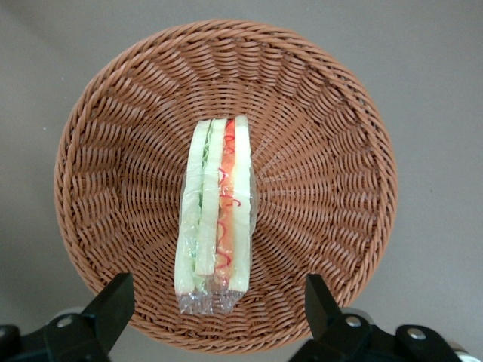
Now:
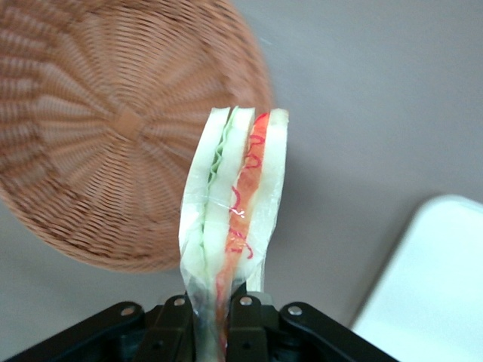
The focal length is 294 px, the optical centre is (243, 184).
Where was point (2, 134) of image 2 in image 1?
[91, 155]
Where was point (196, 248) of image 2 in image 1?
moved
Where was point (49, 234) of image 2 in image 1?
[98, 279]
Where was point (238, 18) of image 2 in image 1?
[394, 166]
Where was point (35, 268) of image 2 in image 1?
[34, 291]
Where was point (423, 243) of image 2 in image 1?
out of view
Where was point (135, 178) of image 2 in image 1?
hidden
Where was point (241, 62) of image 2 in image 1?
[376, 201]
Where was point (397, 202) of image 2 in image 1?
hidden
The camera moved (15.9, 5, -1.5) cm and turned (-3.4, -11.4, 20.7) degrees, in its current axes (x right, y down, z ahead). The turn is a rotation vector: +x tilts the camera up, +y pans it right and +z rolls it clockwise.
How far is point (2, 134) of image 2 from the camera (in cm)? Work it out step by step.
In image 1: (91, 155)
Lens distortion: small
Corrected for the turn = (91, 155) rotated by (3.4, 11.4, -20.7) degrees = (154, 182)
Disparity in x = 154 - 2 = 152 px
Pixels from centre = 154 - 243 = -89 px
Depth = (focal length * move right - pixels from centre * move ahead) / disparity = (294 * 15.9 - (-89) * (-1.5)) / 152 = (4674.6 - 133.5) / 152 = 4541.1 / 152 = 29.9 cm
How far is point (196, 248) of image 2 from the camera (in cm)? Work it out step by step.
In image 1: it moved, so can't triangulate
Estimated depth ~ 14.3 cm
